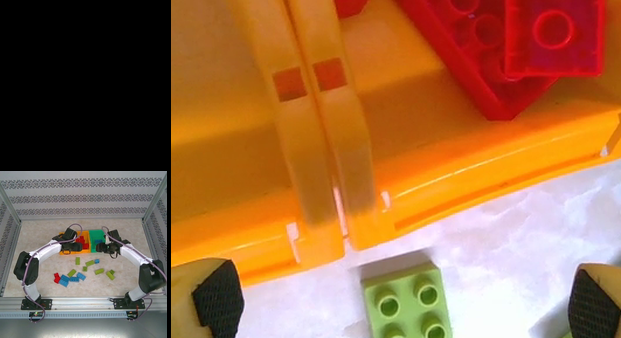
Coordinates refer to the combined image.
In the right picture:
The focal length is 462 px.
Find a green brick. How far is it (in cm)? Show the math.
Location: (402, 294)
Edges: (371, 335), (449, 320)
Apparent size = √((449 − 371)² + (335 − 320)²) = 79 px
Real size ≈ 3.2 cm
Depth = focal length × real size / apparent size = 462 × 3.2 / 79 = 18.7 cm
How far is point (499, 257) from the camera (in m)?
0.202
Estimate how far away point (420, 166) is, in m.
0.155
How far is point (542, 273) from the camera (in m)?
0.206
